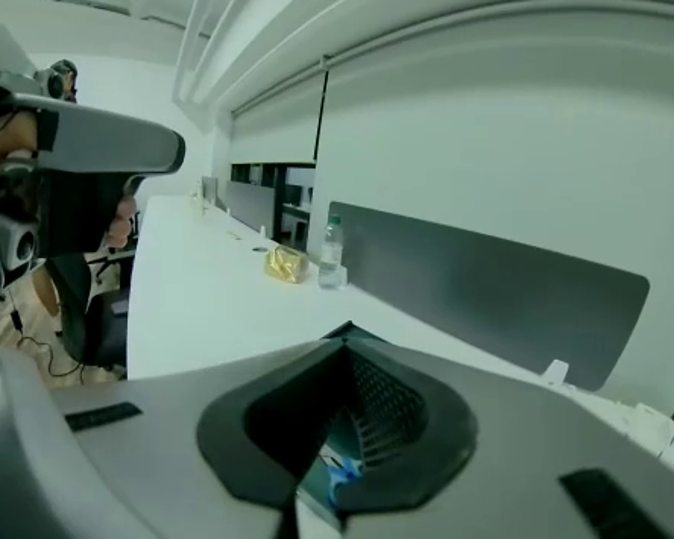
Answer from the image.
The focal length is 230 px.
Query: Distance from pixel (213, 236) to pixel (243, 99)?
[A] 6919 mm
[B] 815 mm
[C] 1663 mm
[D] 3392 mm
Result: [C]
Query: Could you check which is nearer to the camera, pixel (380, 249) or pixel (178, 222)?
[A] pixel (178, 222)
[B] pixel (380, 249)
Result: [B]
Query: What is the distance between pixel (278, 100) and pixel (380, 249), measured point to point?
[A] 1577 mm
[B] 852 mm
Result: [A]
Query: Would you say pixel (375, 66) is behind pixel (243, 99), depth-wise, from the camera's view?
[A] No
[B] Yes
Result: [A]
